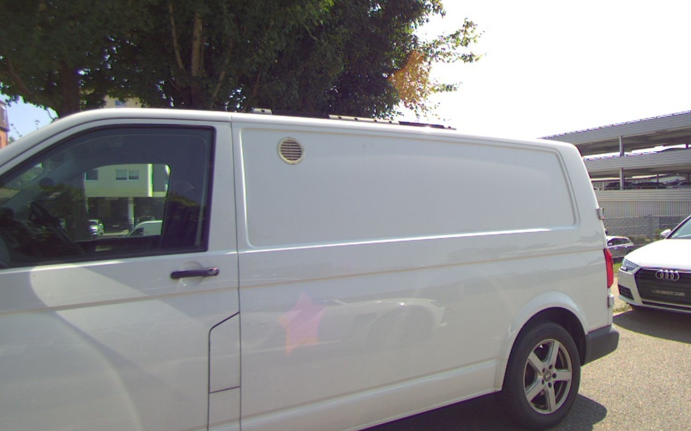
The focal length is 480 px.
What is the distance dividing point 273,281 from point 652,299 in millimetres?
5253

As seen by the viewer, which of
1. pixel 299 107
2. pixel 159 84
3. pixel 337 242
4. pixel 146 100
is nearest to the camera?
pixel 337 242

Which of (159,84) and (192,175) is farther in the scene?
(159,84)

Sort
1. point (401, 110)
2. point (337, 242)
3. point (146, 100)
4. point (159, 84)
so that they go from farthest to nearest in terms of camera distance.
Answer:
point (401, 110), point (159, 84), point (146, 100), point (337, 242)

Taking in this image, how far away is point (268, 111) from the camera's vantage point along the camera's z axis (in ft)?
19.6

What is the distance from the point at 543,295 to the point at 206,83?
517cm

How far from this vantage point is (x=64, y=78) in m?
5.31

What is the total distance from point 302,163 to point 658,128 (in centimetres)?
4799

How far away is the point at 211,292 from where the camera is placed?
7.45 feet

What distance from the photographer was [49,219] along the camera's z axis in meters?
2.07

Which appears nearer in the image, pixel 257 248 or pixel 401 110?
pixel 257 248

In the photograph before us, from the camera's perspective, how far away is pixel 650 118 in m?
41.2

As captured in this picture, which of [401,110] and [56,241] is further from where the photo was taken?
[401,110]

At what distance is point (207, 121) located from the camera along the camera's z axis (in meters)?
5.86

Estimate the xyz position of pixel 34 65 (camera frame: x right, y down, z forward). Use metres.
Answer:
(-3.00, -1.41, 4.83)

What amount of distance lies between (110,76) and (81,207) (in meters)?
5.57

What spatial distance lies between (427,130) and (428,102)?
448mm

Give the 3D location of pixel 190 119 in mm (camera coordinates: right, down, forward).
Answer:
(-1896, -1149, 6016)

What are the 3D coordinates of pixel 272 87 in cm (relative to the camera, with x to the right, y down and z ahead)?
(-95, -161, 631)

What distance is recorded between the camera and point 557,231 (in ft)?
11.1

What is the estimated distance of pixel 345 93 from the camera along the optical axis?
796 centimetres

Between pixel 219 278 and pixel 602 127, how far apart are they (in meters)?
52.1

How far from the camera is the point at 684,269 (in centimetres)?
558
